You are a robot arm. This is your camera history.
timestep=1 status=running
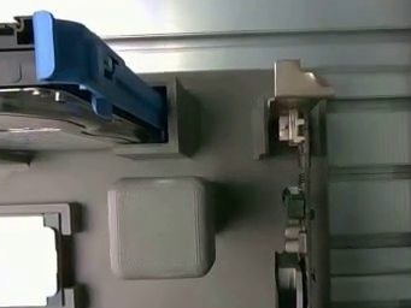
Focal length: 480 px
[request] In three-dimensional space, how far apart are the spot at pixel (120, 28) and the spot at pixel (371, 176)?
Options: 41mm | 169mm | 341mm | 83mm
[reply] 169mm
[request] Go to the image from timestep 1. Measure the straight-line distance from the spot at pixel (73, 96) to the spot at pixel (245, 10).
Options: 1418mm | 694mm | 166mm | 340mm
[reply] 166mm
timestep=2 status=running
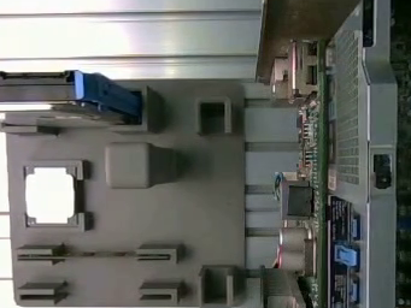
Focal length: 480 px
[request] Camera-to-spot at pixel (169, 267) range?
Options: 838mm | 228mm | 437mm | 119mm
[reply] 437mm
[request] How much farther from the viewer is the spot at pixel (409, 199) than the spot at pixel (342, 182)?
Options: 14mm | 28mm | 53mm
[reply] 53mm
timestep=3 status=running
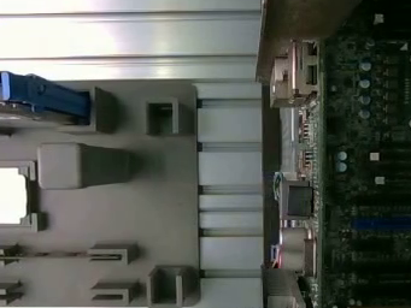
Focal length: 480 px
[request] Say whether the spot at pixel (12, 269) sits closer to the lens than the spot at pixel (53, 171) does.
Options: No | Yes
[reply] No
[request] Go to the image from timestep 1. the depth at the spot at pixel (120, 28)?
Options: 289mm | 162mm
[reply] 289mm
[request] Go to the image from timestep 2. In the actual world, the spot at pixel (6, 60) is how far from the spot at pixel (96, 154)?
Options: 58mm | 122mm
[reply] 122mm
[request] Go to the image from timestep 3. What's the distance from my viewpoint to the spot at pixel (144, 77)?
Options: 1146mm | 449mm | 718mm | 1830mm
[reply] 449mm
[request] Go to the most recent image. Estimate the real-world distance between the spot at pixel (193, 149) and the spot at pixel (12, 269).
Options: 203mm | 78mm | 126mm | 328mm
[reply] 203mm
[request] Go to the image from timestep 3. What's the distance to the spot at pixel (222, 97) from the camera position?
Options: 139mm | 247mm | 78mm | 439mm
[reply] 439mm
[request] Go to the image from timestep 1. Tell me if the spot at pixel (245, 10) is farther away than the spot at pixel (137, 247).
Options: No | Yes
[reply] Yes
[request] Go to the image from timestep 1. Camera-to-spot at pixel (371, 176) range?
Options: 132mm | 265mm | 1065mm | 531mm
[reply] 265mm
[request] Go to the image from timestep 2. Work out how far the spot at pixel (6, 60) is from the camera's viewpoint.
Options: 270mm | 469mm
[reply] 469mm
